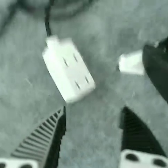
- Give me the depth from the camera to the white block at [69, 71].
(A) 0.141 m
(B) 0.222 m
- (A)
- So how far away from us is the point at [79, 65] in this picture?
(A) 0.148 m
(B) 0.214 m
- (A)
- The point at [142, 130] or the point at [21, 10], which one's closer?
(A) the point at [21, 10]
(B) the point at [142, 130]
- (B)
